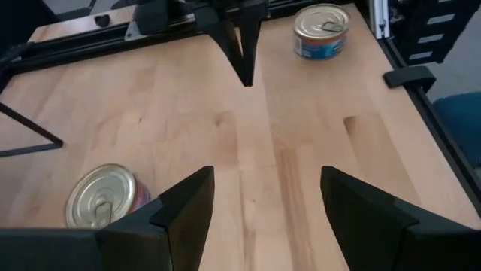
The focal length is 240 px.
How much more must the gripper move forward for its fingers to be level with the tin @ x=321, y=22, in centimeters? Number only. 30.7
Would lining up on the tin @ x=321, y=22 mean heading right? yes
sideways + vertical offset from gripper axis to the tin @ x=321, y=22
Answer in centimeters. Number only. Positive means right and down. 10.8, -9.5
